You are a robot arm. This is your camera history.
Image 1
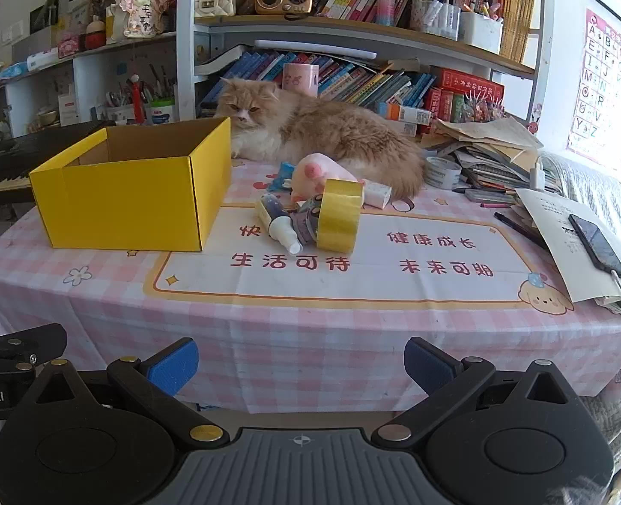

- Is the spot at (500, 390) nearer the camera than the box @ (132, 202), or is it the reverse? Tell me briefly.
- Going with the spot at (500, 390).
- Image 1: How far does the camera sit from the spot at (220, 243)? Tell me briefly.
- 0.381 m from the camera.
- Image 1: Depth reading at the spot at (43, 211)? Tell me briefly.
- Looks like 0.311 m.
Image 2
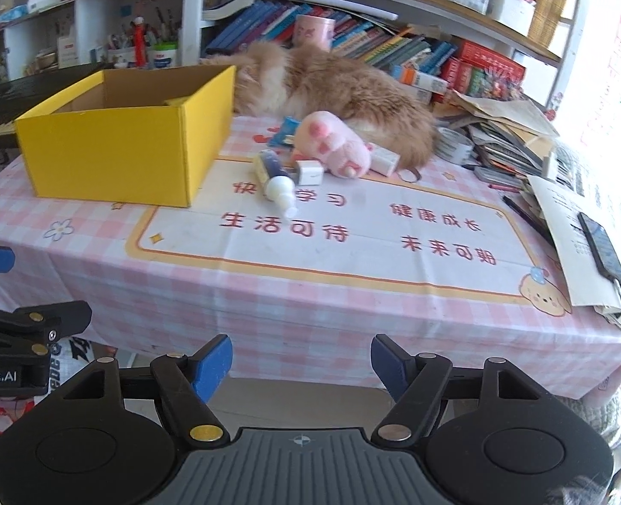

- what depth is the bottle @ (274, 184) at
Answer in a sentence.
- Its depth is about 0.341 m.
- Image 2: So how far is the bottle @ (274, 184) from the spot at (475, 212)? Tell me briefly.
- approx 0.303 m
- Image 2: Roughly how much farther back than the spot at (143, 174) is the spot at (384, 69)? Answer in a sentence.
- Depth difference is 0.410 m.
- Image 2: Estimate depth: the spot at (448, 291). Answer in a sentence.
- I'd estimate 0.307 m.
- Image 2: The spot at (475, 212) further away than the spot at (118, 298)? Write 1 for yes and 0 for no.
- 1
